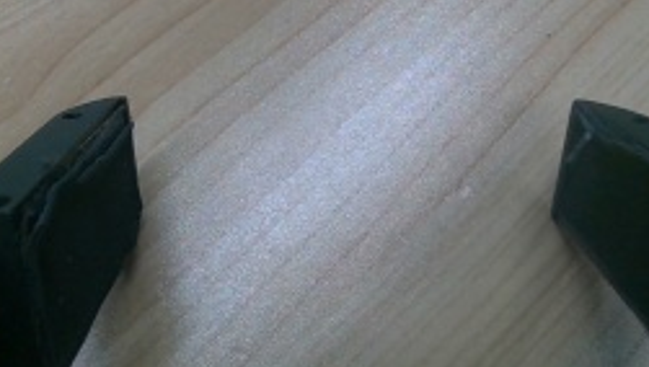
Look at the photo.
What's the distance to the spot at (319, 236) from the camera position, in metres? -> Approximately 0.104 metres
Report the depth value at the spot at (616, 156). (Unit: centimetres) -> Approximately 8.0 centimetres
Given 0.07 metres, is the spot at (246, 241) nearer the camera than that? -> No
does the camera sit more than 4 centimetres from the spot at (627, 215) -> Yes
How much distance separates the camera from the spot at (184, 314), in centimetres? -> Approximately 9.9 centimetres
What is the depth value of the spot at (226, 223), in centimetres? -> Approximately 10.4 centimetres
